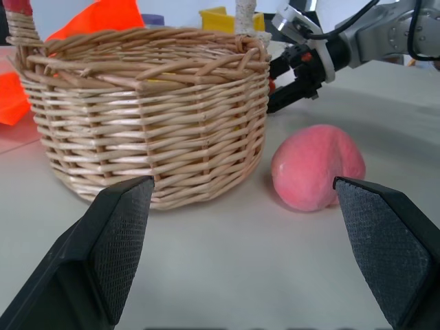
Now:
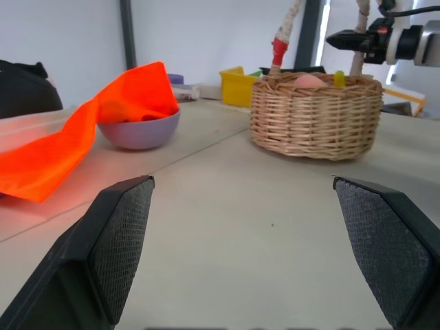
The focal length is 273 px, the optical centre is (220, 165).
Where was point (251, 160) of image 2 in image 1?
hidden
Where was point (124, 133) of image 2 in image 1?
hidden
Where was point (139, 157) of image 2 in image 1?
hidden
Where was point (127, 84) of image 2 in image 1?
[96, 17]
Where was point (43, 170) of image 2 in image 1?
[13, 98]
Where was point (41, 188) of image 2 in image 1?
[11, 113]
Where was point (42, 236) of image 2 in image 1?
[17, 157]
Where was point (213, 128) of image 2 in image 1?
hidden
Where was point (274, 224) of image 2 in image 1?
hidden
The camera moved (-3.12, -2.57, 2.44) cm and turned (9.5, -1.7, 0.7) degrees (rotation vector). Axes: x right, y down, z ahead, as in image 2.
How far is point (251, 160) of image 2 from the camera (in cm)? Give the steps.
Same point in image 1: hidden, so can't triangulate
Depth ≈ 39.8 cm
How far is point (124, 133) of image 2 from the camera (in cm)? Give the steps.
Same point in image 1: hidden, so can't triangulate
Depth ≈ 39.0 cm
